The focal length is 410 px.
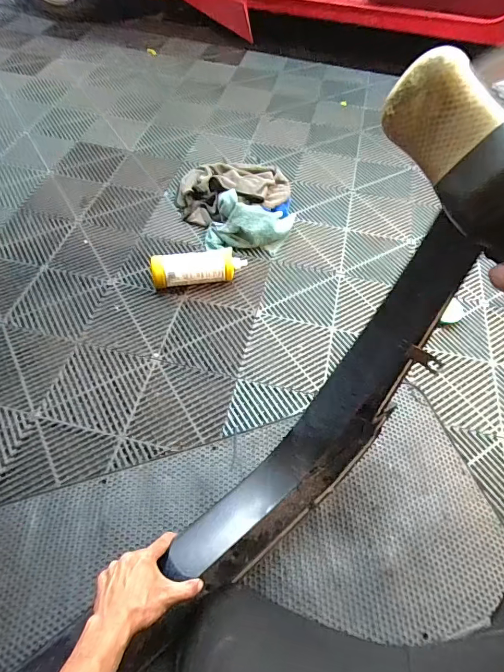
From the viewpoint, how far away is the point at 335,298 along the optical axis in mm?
1079

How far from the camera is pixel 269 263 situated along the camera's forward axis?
3.734ft

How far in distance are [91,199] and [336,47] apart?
1427mm

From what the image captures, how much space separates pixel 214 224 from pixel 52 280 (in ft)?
1.494

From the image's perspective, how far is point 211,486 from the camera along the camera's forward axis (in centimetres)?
78.8

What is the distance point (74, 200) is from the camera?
124.0 centimetres

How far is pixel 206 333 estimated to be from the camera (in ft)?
3.297

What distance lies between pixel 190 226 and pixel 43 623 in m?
0.965

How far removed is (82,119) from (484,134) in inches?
64.11

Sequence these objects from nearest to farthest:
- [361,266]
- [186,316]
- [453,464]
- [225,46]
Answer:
[453,464], [186,316], [361,266], [225,46]

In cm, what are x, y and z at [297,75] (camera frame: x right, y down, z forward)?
(19.1, -110.2, 173.5)

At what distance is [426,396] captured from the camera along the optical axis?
2.943 feet

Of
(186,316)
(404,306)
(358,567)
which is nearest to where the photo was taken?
(404,306)

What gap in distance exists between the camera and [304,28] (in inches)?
72.79

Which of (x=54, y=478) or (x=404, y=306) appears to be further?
(x=54, y=478)

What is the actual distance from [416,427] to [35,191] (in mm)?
1272

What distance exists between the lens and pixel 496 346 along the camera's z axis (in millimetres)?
1005

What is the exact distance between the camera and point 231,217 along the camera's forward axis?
1136mm

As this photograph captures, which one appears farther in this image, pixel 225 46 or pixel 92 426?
pixel 225 46

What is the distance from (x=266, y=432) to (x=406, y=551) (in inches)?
12.97

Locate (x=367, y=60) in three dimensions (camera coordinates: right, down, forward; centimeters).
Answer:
(54.0, -128.6, 191.5)

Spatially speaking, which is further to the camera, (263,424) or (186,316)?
(186,316)

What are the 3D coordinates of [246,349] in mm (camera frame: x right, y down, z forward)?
(-13, 33, 977)
